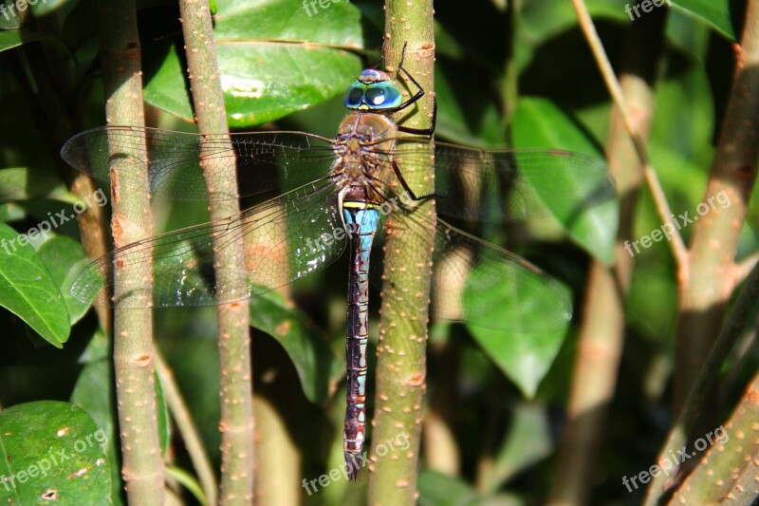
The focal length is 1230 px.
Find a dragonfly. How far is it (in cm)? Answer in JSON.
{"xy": [346, 215], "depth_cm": 21.9}
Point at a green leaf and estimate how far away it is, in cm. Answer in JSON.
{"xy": [551, 193], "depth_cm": 21.7}
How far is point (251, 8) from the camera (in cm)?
20.1
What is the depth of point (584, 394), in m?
0.24
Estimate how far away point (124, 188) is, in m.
0.18
